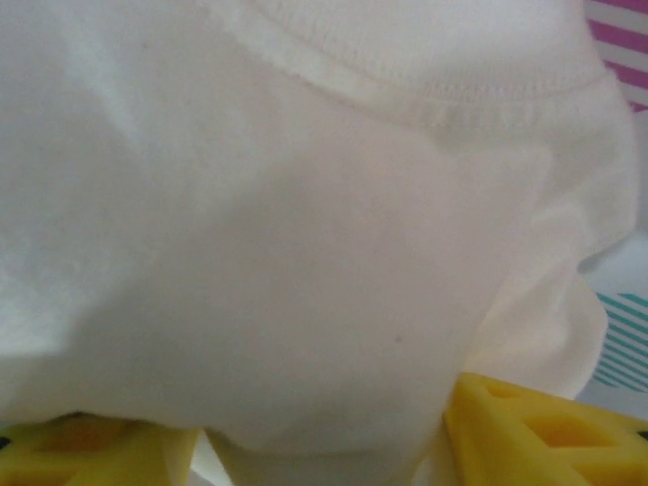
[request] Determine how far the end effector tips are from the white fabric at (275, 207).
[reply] about 4.7 centimeters
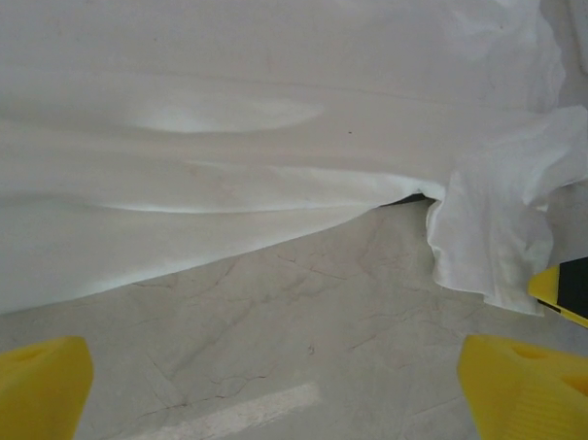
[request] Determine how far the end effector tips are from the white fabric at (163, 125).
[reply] about 17.1 centimeters
